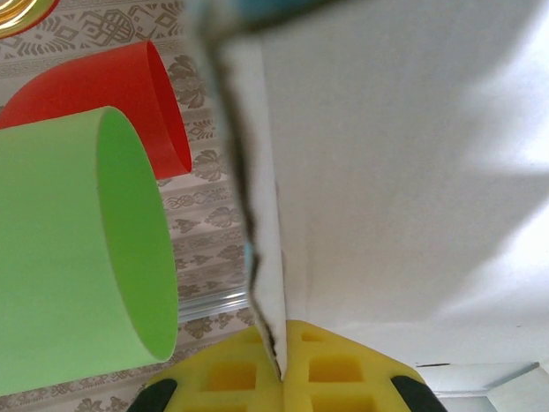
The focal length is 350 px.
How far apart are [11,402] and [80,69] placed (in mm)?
943

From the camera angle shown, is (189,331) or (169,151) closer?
(169,151)

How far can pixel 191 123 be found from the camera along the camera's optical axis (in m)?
0.425

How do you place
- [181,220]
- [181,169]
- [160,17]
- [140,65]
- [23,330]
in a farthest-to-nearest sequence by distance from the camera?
[181,220]
[160,17]
[181,169]
[140,65]
[23,330]

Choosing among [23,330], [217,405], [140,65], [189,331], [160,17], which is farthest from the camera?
[189,331]

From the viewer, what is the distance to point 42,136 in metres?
0.091

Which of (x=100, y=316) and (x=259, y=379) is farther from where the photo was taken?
(x=100, y=316)

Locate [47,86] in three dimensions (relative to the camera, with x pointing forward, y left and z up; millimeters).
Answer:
(182, 120, 63)

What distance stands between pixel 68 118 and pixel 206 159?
0.387m

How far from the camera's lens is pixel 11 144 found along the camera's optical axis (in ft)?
0.292

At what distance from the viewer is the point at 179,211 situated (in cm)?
57.0

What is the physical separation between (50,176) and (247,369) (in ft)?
0.210

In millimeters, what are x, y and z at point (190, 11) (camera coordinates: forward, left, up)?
(316, 78, 179)

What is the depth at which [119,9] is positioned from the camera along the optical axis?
0.302 m

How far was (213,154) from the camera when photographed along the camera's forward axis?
47.8 cm

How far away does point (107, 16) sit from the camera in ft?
0.998

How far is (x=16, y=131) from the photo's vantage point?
9.5cm

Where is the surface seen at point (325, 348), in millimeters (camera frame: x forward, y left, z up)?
(73, -11, -30)

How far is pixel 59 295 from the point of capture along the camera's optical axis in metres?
0.080

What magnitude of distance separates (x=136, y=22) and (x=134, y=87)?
18.0 cm

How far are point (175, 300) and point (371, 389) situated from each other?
0.307 feet

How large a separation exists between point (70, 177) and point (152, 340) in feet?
0.172

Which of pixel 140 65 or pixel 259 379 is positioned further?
pixel 140 65
